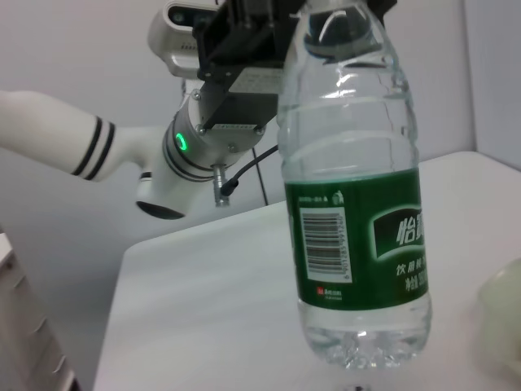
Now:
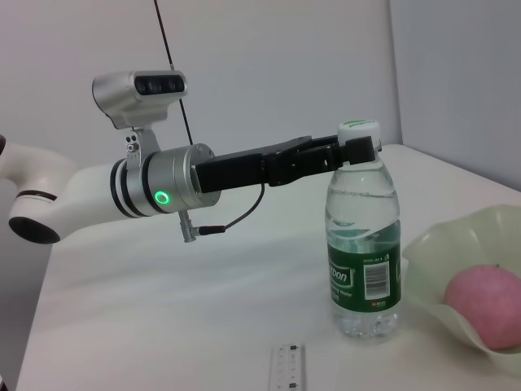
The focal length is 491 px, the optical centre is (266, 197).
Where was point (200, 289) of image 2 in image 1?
[262, 315]
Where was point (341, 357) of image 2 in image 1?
out of view
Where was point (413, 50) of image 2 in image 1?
[489, 53]
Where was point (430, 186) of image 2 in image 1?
[507, 204]
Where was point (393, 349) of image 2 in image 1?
out of view
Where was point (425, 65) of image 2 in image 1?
[502, 70]
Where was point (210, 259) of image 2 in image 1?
[272, 281]
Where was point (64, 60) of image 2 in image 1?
[131, 80]
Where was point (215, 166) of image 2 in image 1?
moved
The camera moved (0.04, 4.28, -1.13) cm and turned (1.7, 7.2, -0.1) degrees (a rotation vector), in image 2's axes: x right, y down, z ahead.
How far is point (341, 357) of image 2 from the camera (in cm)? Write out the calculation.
Same point in image 1: out of view, so can't triangulate
Depth by eye ≈ 40.6 cm
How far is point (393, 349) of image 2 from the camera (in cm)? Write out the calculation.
Same point in image 1: out of view, so can't triangulate
Depth by eye ≈ 40.5 cm
